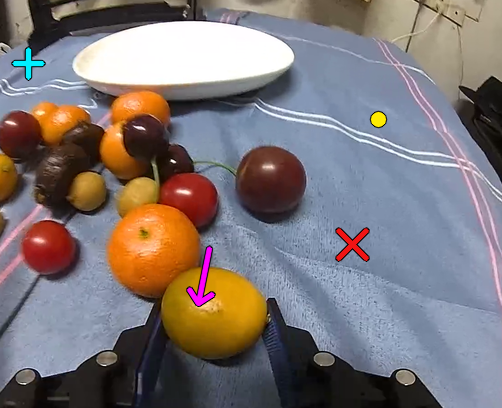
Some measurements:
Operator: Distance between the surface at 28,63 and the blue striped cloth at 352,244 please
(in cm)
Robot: 57.8
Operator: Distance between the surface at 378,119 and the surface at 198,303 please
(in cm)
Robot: 27.6
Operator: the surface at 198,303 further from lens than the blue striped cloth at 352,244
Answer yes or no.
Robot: no
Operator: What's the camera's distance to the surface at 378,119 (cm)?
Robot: 27.7
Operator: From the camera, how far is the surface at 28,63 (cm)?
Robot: 34.9
